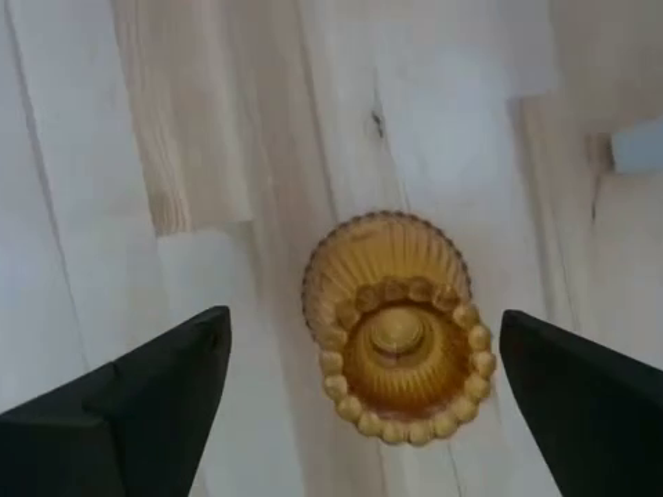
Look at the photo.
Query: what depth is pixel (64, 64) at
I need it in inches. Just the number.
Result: 7
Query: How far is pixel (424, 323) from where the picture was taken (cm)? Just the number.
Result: 11
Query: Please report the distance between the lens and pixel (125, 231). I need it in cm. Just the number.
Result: 19
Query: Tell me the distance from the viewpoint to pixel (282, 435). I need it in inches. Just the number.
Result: 8
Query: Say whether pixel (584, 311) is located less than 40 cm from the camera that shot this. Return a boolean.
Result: true
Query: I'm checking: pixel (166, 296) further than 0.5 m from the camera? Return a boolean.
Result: false
